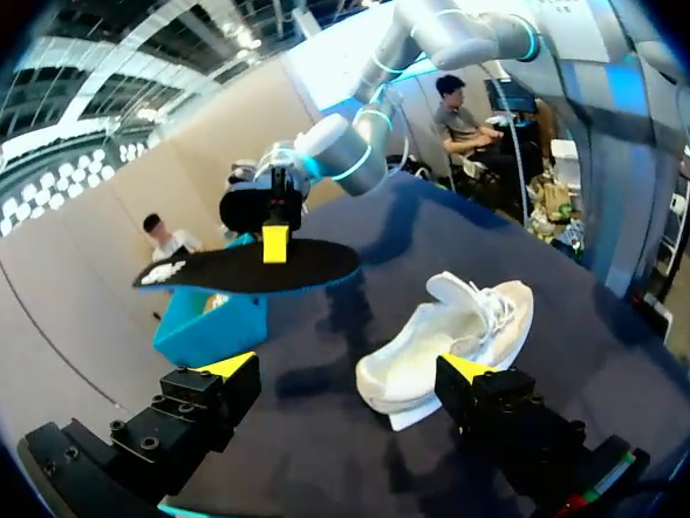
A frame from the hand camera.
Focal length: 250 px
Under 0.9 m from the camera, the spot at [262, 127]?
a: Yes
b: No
b: No

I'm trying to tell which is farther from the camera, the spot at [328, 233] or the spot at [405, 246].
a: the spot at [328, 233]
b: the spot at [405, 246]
a: the spot at [328, 233]

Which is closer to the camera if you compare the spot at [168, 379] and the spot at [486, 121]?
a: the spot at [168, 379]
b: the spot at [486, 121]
a: the spot at [168, 379]

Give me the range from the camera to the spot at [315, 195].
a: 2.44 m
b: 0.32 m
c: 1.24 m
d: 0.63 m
a: 2.44 m

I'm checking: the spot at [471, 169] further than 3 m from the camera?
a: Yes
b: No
b: No

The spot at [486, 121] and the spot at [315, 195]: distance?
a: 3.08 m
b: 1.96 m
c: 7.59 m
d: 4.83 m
b: 1.96 m

